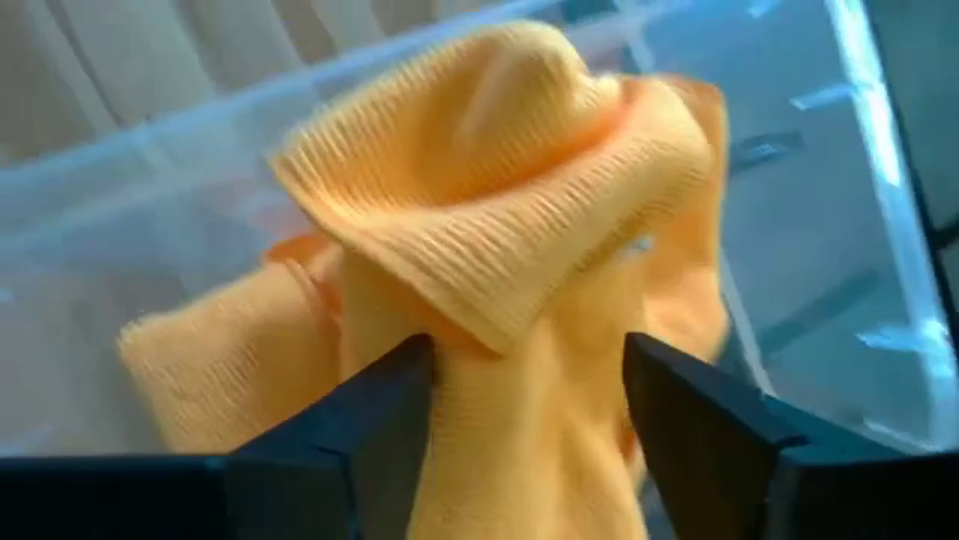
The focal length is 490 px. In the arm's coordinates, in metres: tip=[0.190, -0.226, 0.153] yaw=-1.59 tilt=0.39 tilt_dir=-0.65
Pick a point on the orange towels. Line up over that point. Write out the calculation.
Orange towels: at (495, 197)
Spot straight below the gripper: (528, 350)
Error right in the image ≈ -0.008 m
Error up in the image ≈ 0.035 m
Image right, in the arm's axes = (cos(yaw), sin(yaw)) = (cos(-1.59), sin(-1.59)) = (-0.019, -1.000)
Image up, in the arm's axes = (-sin(yaw), cos(yaw)) = (1.000, -0.019)
Move = error right × image right + error up × image up = -0.008 × (-0.019, -1.000) + 0.035 × (1.000, -0.019) = (0.035, 0.007) m
Goal = tip + move = (0.190, -0.226) + (0.035, 0.007) = (0.225, -0.219) m
Distance to move = √(0.035² + 0.007²) = 0.036 m
Lined up before the move (within 0.02 m)? 0.036 ≥ 0.02, so no
